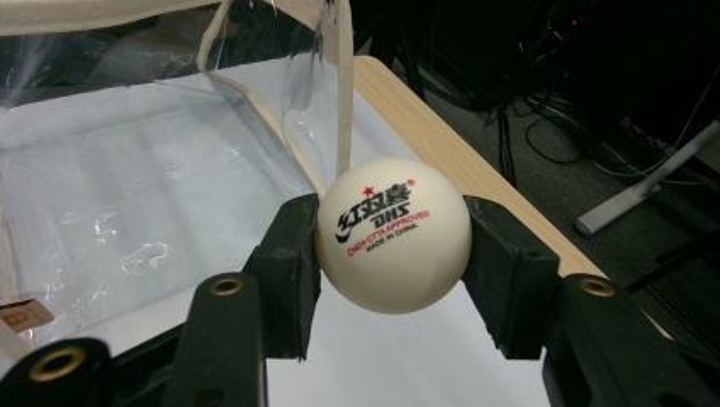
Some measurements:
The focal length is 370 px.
Q: Pixel x=585, y=119 is less than 3000 millimetres from camera, true? True or false?
A: True.
Q: The ball at x=391, y=234 is less than 50 millimetres from camera, true? True or false?
A: False.
Q: Pixel x=510, y=314 is less than 40 millimetres from camera, true? True or false?
A: False.
